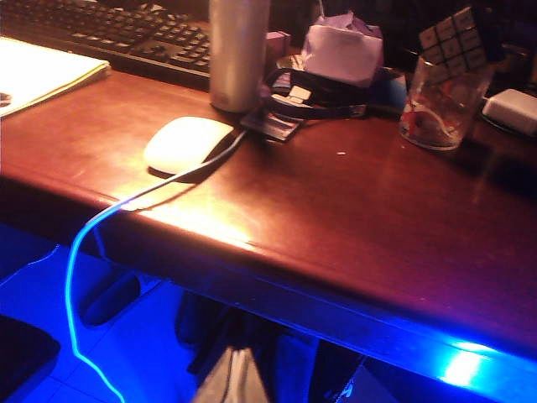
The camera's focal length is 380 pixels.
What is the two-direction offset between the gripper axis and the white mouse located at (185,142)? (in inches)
Left by 3.2 inches, down by 1.9 inches
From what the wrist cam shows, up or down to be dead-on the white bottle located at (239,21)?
Up
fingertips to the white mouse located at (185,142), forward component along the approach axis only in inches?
11.3 inches
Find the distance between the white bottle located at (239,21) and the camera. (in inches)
16.1 inches
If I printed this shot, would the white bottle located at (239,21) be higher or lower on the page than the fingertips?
Higher
